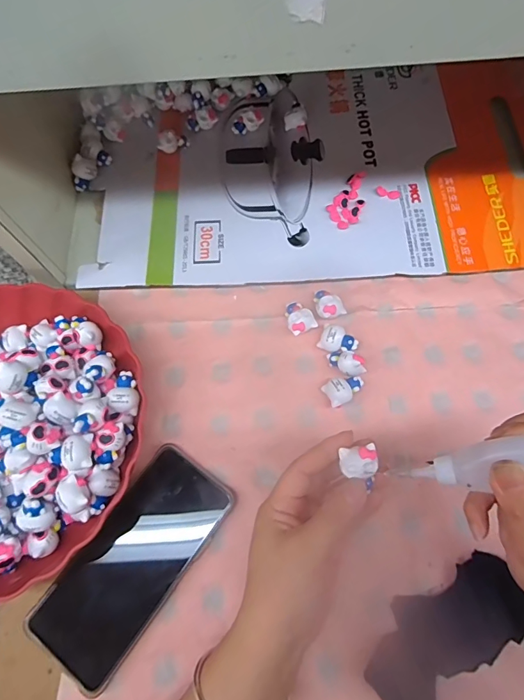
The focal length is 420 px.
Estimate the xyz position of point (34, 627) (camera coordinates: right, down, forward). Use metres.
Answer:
(-0.168, 0.204, 0.327)

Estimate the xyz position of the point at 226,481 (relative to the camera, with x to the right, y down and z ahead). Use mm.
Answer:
(-30, 111, 365)

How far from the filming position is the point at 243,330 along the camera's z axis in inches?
16.04

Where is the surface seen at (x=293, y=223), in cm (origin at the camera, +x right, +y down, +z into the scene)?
(3.3, -13.1, 42.7)

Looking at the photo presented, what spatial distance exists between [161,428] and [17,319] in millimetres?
170

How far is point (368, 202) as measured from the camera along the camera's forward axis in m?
0.43

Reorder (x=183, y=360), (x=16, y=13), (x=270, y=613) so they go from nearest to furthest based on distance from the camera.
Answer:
1. (x=16, y=13)
2. (x=270, y=613)
3. (x=183, y=360)

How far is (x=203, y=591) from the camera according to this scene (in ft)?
1.11

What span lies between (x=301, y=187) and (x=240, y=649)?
399 millimetres

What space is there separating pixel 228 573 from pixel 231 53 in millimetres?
352

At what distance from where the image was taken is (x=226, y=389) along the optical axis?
1.290 ft

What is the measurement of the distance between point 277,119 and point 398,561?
0.46m

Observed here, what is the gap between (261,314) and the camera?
410 millimetres

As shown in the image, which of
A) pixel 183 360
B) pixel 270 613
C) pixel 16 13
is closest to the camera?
pixel 16 13

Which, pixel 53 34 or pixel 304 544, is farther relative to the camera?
pixel 304 544

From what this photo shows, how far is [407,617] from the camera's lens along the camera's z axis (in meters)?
0.32

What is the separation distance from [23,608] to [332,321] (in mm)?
337

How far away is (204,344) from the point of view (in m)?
0.41

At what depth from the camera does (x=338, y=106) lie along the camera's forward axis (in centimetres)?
47.9

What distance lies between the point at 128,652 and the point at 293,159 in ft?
1.54

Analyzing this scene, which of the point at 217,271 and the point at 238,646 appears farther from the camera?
the point at 217,271

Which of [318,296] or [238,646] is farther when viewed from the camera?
[318,296]

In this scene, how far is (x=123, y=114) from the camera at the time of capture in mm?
458
